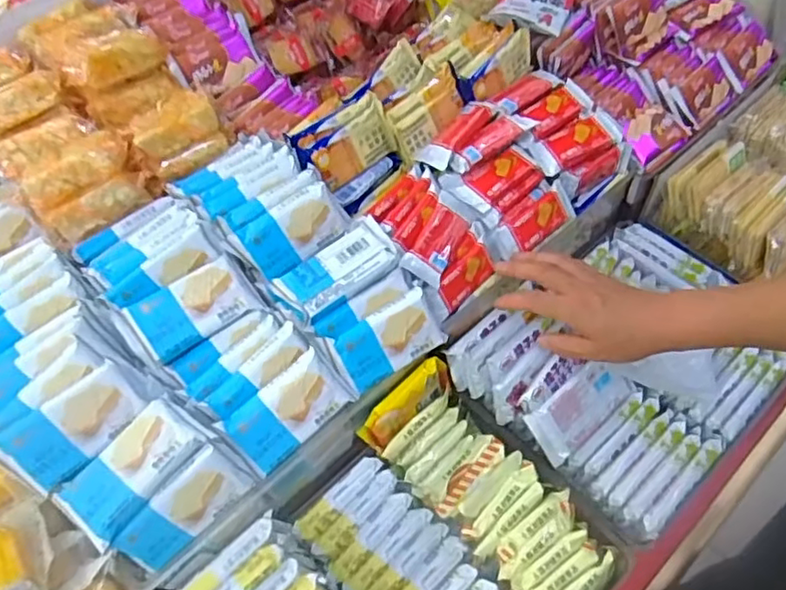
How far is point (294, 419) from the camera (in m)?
0.48
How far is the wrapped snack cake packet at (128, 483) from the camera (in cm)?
44.4
